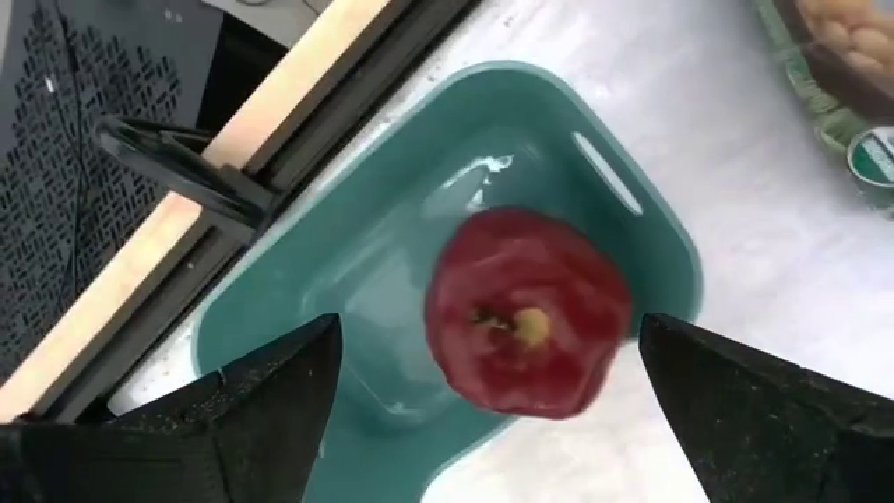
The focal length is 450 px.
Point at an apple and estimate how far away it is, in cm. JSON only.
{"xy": [528, 305], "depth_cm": 11.3}
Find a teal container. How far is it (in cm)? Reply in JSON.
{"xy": [500, 141], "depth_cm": 17.4}
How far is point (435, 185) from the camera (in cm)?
18.7
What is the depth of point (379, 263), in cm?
19.8
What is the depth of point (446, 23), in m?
0.17
